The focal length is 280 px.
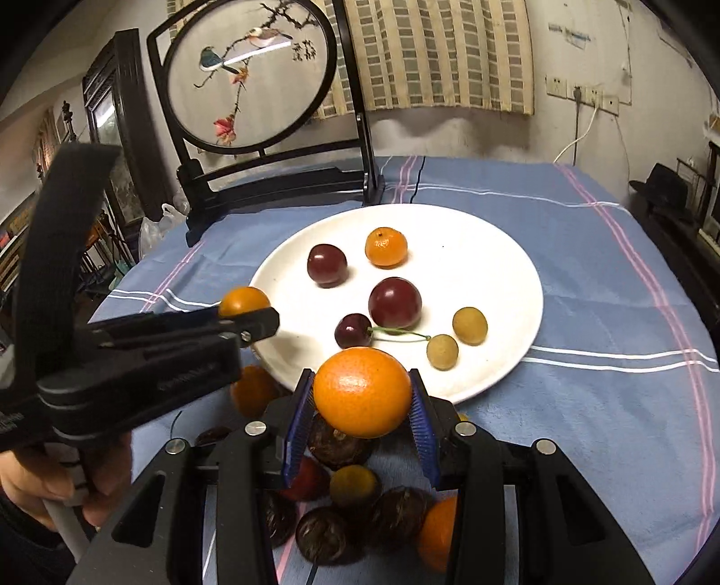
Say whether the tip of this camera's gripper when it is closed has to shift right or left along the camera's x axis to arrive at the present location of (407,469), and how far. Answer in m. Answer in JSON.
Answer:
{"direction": "right", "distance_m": 0.027}

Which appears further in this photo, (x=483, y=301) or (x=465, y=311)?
(x=483, y=301)

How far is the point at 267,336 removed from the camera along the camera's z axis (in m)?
0.161

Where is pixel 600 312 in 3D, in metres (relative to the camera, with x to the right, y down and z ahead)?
(0.228, 0.007, 0.192)

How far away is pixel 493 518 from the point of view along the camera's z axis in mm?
43

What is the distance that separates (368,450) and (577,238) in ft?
1.147

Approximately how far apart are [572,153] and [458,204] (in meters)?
0.845

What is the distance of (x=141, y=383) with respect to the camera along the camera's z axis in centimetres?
6.2

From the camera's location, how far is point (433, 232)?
30.1 centimetres

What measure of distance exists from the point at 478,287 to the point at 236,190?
17.14 inches

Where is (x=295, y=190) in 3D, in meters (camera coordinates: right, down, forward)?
(-0.108, -0.188, 0.417)

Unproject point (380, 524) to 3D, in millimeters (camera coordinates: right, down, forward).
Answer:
(9, 103, 101)

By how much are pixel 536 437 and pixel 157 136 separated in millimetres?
1879

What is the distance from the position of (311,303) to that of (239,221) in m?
0.287

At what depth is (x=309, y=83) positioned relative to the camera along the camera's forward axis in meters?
0.303

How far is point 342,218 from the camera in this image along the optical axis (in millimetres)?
318

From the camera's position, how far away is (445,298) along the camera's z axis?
239 mm

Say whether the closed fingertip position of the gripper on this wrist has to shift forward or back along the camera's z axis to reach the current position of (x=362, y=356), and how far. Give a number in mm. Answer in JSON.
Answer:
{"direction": "back", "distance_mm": 23}

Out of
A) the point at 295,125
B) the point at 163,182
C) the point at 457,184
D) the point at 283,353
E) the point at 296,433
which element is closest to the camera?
the point at 296,433

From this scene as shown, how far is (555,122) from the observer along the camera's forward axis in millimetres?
660

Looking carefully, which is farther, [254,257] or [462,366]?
[254,257]

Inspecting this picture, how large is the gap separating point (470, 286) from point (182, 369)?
233mm

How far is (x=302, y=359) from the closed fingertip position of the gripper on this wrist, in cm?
9.2

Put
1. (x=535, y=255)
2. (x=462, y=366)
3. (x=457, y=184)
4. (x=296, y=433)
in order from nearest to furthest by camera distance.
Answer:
(x=296, y=433) → (x=462, y=366) → (x=535, y=255) → (x=457, y=184)

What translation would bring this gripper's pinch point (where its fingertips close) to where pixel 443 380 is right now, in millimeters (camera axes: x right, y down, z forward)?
(54, 13, 47)

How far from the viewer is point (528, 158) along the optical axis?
2.641 ft
